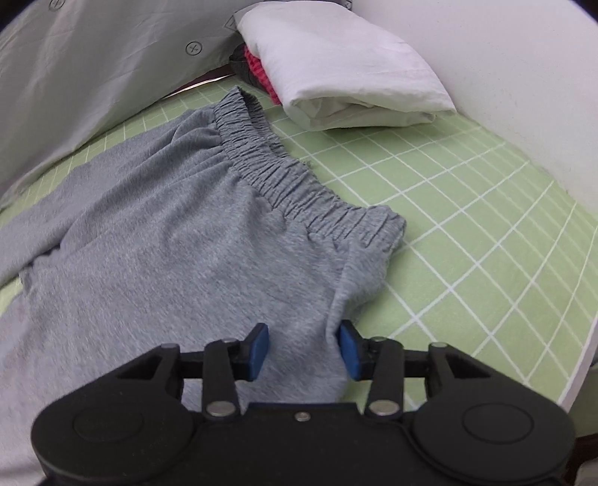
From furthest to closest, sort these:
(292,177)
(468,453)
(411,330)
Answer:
(292,177) > (411,330) > (468,453)

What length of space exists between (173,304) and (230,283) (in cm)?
3.8

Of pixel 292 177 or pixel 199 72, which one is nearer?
pixel 292 177

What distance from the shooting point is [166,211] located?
0.193m

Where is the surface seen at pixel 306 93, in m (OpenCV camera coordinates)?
(0.002, -0.139, 0.202)

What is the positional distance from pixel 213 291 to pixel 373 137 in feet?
0.785

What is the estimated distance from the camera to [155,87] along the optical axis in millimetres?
359

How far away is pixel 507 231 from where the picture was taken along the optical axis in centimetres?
20.1

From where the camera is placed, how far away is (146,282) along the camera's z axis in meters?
0.161

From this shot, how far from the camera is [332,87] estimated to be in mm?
203

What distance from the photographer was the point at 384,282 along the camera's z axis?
0.572 ft

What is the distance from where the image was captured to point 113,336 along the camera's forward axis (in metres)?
0.139

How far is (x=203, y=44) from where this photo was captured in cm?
34.6

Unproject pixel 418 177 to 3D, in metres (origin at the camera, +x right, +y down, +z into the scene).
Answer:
(0.109, -0.079, 0.242)

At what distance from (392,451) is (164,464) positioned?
4.3cm

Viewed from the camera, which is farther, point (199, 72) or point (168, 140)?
point (199, 72)

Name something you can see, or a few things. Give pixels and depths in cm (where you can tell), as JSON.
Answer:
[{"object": "red garment", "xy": [258, 71]}, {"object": "elastic waistband", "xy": [283, 179], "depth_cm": 21.7}, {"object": "folded white cloth", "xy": [344, 67], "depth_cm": 21.8}, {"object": "sweatpants", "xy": [186, 243], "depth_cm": 17.8}]

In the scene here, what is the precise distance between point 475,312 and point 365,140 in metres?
0.210
